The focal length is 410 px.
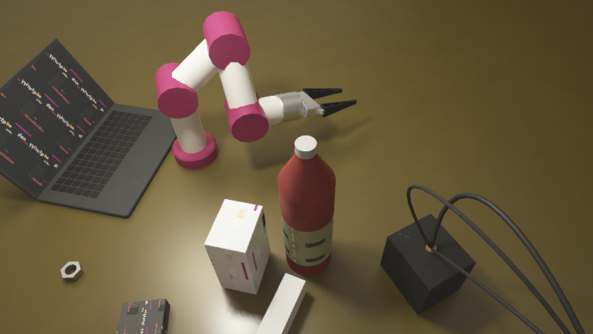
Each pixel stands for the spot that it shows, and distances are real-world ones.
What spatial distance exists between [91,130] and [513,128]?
104.7 cm

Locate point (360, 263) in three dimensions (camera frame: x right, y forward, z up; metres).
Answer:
(0.123, 0.774, -0.184)

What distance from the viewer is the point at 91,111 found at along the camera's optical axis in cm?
102.9

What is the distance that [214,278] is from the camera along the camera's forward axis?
76.5 centimetres

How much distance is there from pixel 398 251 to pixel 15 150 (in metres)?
0.79

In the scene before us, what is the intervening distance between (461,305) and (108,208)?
2.368ft

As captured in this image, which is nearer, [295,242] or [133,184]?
[295,242]

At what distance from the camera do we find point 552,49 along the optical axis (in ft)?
3.97

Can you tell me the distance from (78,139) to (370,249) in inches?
28.76

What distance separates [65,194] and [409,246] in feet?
2.38

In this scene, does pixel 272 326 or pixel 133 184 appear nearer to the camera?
pixel 272 326

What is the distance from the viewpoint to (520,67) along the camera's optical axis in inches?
45.50

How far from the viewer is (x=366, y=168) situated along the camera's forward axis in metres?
0.93

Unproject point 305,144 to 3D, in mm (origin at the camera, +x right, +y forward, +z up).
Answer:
(12, 552, 30)

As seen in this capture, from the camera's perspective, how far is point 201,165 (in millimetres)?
935

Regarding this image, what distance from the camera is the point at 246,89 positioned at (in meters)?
0.80

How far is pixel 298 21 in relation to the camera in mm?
1358

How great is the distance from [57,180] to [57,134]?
4.28 inches

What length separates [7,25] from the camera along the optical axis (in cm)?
139.5

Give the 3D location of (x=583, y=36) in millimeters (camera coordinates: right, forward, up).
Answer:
(903, 1251, 410)
